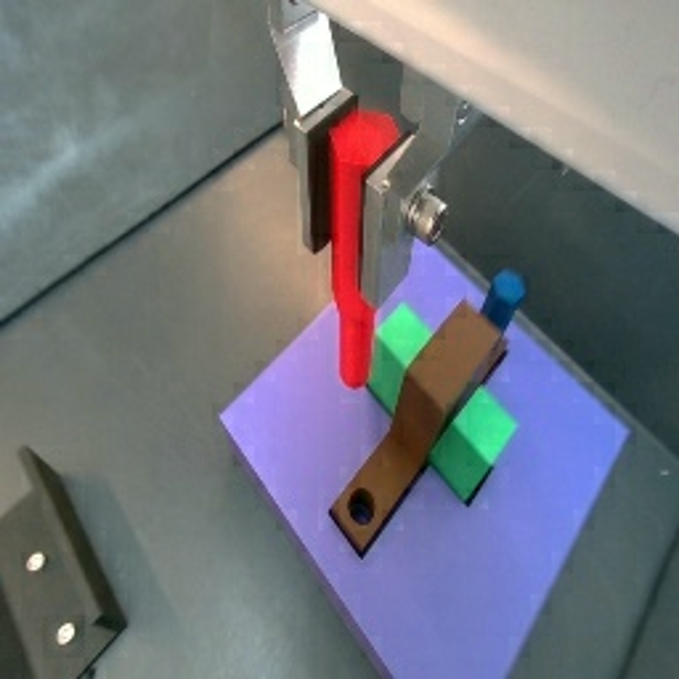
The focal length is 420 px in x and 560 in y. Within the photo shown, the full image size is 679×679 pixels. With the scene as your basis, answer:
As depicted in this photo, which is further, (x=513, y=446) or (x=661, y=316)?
(x=661, y=316)

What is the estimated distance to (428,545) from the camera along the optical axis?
0.938 feet

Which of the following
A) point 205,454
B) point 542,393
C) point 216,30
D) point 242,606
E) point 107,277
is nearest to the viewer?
point 242,606

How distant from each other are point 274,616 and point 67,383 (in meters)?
0.25

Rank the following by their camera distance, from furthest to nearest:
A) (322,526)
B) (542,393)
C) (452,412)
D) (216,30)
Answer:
(216,30) > (542,393) > (322,526) > (452,412)

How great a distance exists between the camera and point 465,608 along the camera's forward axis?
0.886ft

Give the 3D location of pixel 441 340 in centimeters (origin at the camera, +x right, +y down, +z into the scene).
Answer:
(6.8, 0.1, 25.8)

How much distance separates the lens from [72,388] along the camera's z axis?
1.260 ft

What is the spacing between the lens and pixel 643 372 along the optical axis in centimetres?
37.0

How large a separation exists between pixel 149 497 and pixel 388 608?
20.8cm

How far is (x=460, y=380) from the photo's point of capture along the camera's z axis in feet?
0.81

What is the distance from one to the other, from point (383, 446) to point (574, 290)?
0.23 metres

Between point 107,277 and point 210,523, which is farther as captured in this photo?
point 107,277

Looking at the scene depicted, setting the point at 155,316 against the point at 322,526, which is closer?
the point at 322,526

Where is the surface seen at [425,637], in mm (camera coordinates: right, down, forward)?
(60, 143, 262)

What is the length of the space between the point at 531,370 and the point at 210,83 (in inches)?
16.92

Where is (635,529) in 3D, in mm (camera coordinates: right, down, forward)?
(258, 121, 349)

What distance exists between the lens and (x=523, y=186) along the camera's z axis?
38.8cm

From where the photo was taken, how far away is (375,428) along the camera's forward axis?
0.32 meters

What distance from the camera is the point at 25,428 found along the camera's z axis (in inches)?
14.43

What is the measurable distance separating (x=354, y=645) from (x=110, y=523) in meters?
0.21

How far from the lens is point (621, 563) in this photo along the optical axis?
337 mm

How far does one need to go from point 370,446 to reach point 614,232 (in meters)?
0.25
